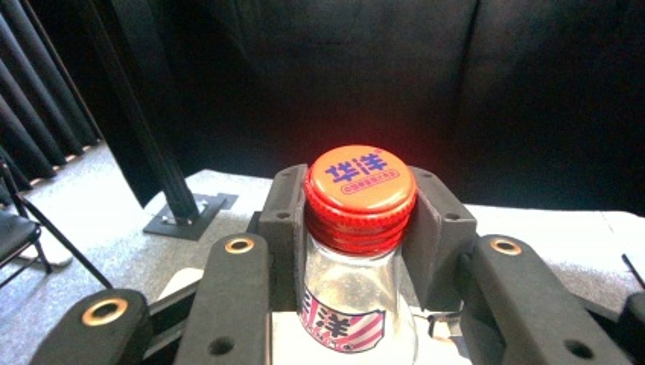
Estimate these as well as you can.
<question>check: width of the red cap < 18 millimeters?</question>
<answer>nope</answer>
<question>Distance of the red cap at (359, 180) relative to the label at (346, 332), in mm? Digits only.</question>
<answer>45</answer>
